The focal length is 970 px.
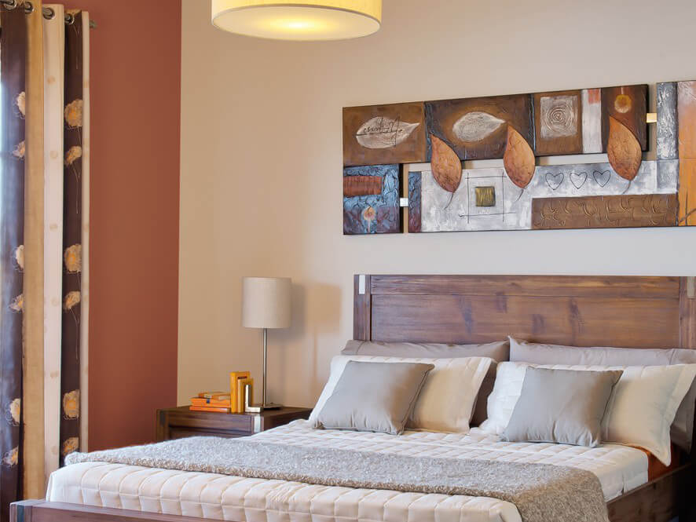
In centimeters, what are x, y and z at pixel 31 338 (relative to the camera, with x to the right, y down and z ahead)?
(-141, 35, 432)

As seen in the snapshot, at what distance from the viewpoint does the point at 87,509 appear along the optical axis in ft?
10.3

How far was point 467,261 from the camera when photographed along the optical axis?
15.9ft

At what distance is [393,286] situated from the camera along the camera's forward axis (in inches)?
195

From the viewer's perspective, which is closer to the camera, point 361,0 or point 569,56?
point 361,0

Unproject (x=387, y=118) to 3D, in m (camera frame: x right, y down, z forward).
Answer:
(0.21, -0.74, 5.02)

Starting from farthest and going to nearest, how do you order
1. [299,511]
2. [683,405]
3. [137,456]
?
[683,405]
[137,456]
[299,511]

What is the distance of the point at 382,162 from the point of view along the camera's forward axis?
16.5ft

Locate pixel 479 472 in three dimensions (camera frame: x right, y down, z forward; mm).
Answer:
(425, 685, 3129)

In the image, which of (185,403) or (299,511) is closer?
(299,511)

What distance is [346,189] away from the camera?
510cm

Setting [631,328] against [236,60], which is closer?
[631,328]

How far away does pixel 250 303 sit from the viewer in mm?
4996

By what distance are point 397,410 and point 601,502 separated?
3.81ft

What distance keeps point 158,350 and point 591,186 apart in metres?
2.50

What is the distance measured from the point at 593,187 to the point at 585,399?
1171mm

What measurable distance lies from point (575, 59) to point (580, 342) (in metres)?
1.35

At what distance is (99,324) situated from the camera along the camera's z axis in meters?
4.97

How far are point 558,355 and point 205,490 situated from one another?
1.97 metres

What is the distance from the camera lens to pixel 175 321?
5.53 metres

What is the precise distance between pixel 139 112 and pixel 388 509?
318 cm

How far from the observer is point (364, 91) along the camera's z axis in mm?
5129

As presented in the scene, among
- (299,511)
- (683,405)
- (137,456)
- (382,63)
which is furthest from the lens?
(382,63)
